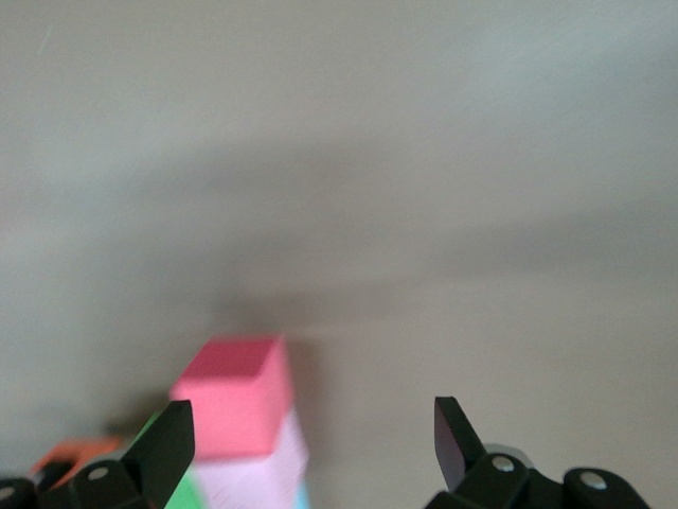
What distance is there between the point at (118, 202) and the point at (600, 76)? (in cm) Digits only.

32.8

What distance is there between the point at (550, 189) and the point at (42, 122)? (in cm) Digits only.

34.9

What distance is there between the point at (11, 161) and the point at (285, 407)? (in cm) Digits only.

27.3

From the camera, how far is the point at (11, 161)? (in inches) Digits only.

11.7

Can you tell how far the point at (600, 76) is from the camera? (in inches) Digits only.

9.5

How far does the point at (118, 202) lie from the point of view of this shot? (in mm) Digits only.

297

